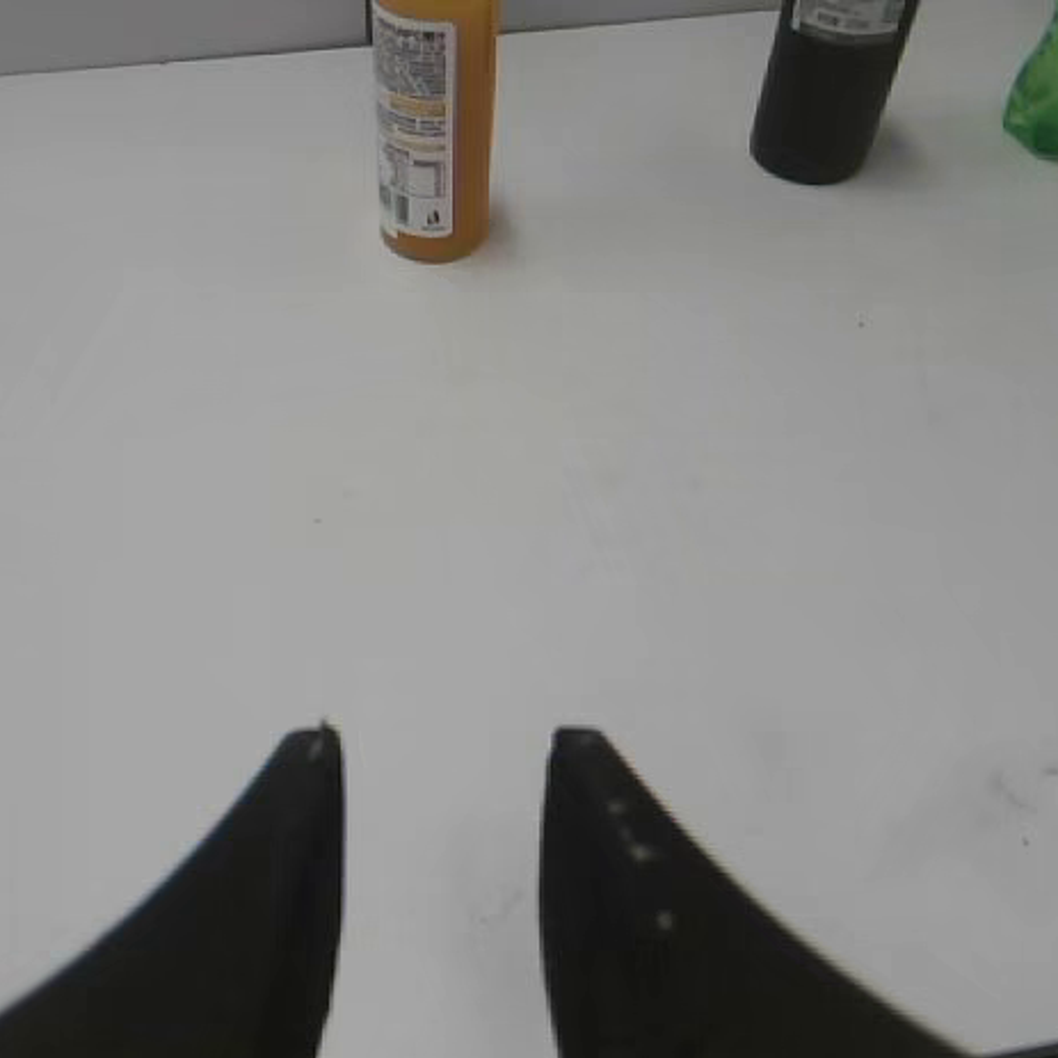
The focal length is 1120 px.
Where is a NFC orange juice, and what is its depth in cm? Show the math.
Location: (433, 126)
Opposite edges: (378, 132), (494, 132)
Span in the image = 494 - 378 = 116 px
Physical span ≈ 5.1 cm
Distance = focal length × physical span / span in the image = 1120 × 5.1 / 116 = 49.2 cm
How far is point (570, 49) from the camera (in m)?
0.652
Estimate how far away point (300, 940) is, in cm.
9.1
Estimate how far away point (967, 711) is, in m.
0.374
